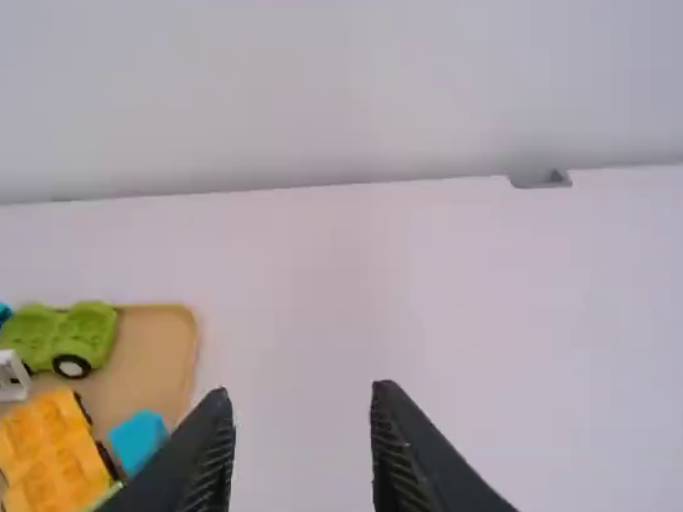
How far from the tips of my gripper is the blue block near 139,435?
[1] 5 cm
[2] 9 cm
[3] 26 cm
[4] 15 cm
Answer: [3] 26 cm
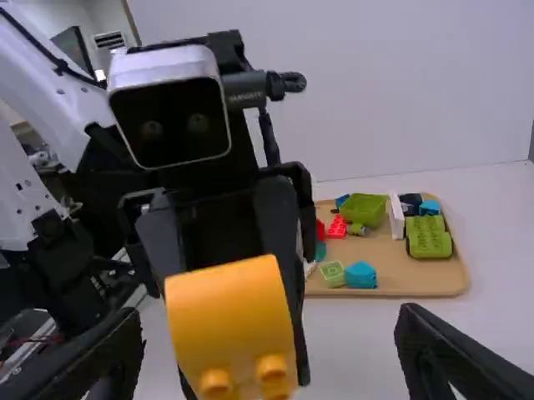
How far from the tips of my gripper is the block near 332,274?
[1] 58 cm
[2] 38 cm
[3] 131 cm
[4] 87 cm
Answer: [2] 38 cm
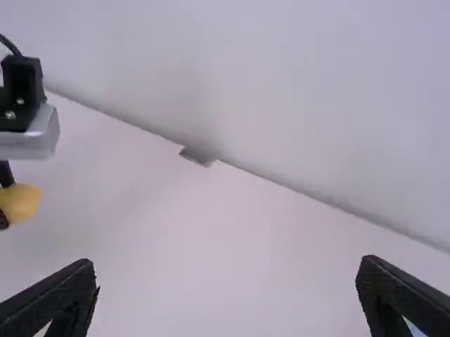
How far from the tips of my gripper is the small yellow block near 19,199?
[1] 24 cm
[2] 14 cm
Answer: [1] 24 cm
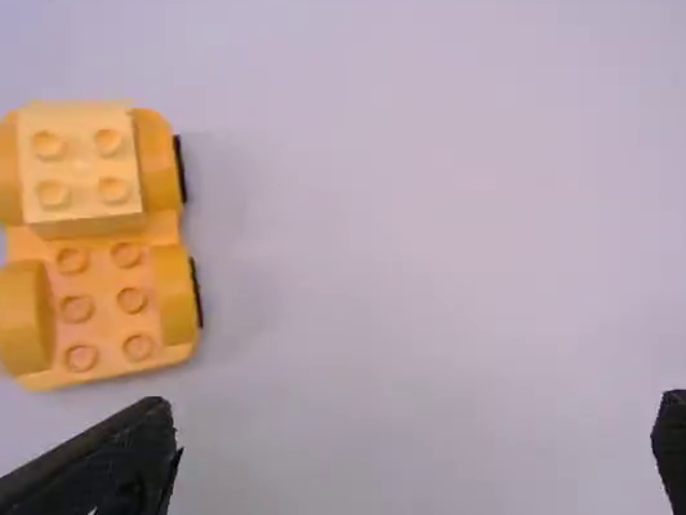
How far from the tips of my gripper is the pale yellow block near 79,150?
[1] 14 cm
[2] 20 cm
Answer: [1] 14 cm
